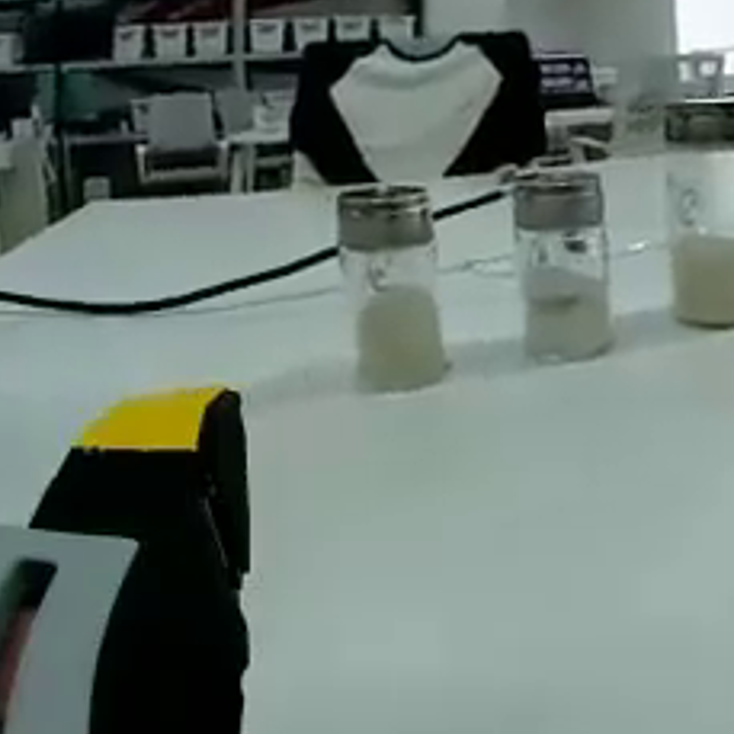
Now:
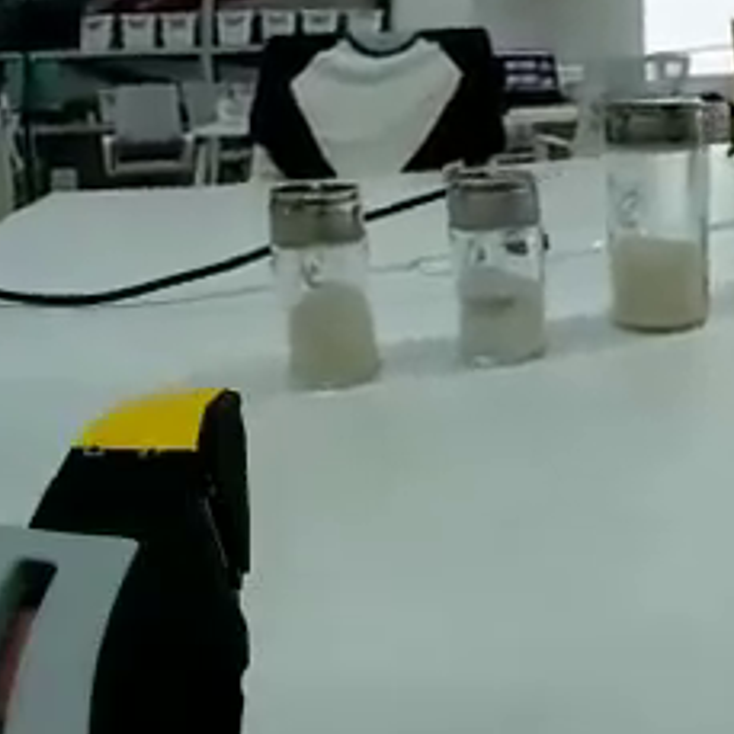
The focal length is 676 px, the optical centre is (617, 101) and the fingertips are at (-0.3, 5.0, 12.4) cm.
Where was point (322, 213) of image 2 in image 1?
[392, 216]
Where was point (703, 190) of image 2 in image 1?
out of view
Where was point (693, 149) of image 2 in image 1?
out of view
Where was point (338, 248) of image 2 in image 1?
[406, 251]
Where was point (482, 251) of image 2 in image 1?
[544, 251]
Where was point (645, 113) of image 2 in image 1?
[703, 112]
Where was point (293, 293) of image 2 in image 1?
[360, 296]
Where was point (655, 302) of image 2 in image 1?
[715, 299]
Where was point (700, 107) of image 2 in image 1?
out of view
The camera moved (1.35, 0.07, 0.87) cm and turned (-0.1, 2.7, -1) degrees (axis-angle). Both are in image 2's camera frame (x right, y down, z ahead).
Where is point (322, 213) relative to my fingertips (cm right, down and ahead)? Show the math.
In image 1: (392, 216)
Lens distortion: too large to triangulate
Estimated depth ~ 26.3 cm
Right of the camera ~ -12.5 cm
Down from the camera ~ 4.7 cm
Offset = (right, down, depth) - fingertips = (-12.5, 4.7, 26.3) - (-0.3, 5.0, 12.4) = (-12.2, -0.3, 13.9) cm
Between the fingers? no
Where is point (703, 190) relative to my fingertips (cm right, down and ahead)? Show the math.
In image 1: out of view, so can't triangulate
Estimated depth ~ 35.4 cm
Right of the camera = (x - centre x) * depth / focal length = (703 - 617) * 35.4 / 676 = 4.5 cm
Down from the camera = (y - centre y) * depth / focal length = (190 - 101) * 35.4 / 676 = 4.7 cm
Offset = (right, down, depth) - fingertips = (4.5, 4.7, 35.4) - (-0.3, 5.0, 12.4) = (4.8, -0.3, 23.0) cm
Between the fingers? no
